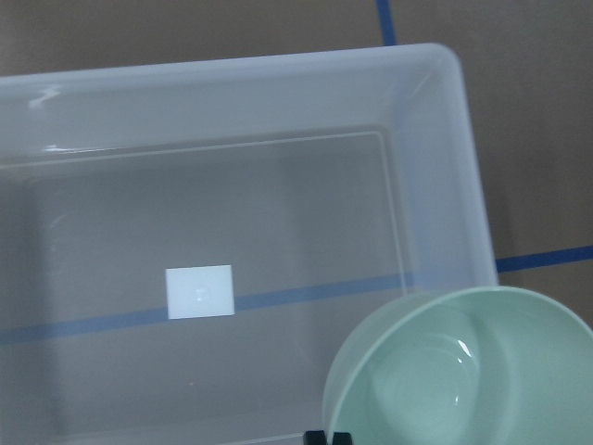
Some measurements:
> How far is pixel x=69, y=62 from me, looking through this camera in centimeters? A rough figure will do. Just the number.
30
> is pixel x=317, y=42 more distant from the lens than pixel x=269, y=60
Yes
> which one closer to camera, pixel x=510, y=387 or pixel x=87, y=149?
pixel x=510, y=387
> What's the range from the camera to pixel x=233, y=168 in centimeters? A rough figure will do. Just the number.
30
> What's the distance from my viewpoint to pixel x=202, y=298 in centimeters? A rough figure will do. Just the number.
29
